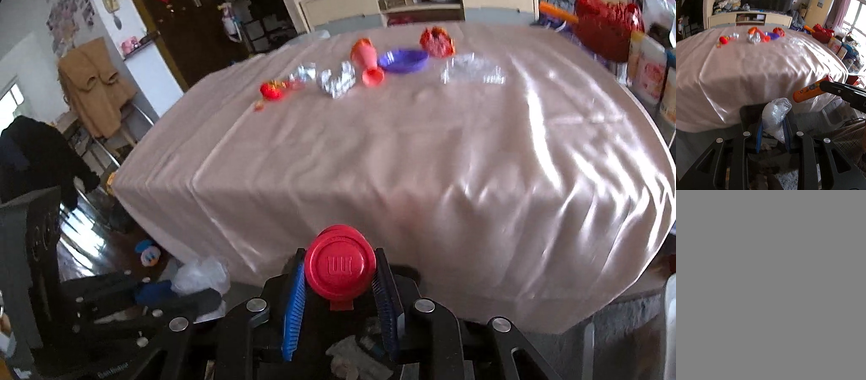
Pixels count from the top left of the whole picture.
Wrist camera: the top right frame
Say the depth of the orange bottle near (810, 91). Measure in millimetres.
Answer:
163 mm
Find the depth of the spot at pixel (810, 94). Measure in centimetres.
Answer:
16.4 cm
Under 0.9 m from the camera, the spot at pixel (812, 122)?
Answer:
yes
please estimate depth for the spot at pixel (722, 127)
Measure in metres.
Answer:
0.330 m
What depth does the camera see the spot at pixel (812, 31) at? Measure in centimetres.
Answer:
49.7 cm
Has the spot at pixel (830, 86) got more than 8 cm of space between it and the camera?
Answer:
yes
